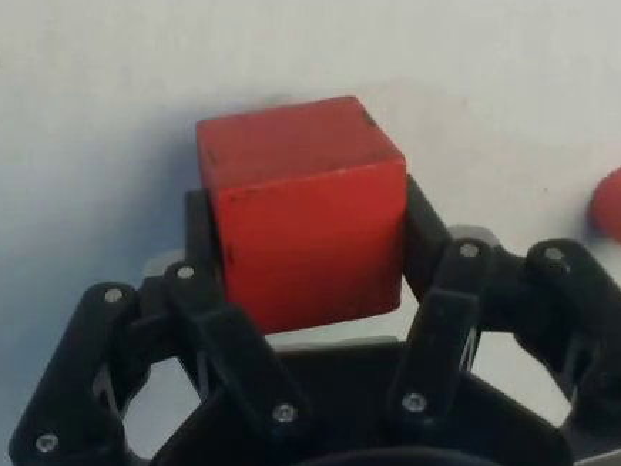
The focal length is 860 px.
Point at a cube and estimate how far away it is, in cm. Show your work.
Pixel: (304, 211)
Edge pixels: (217, 229), (407, 198)
Size in the image = √((407 − 217)² + (229 − 198)²) = 193 px
Physical size ≈ 4.6 cm
Distance from the camera = focal length × physical size / size in the image = 860 × 4.6 / 193 = 20.5 cm
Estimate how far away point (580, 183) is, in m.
0.326
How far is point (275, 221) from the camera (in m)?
0.208
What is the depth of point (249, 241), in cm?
21.0
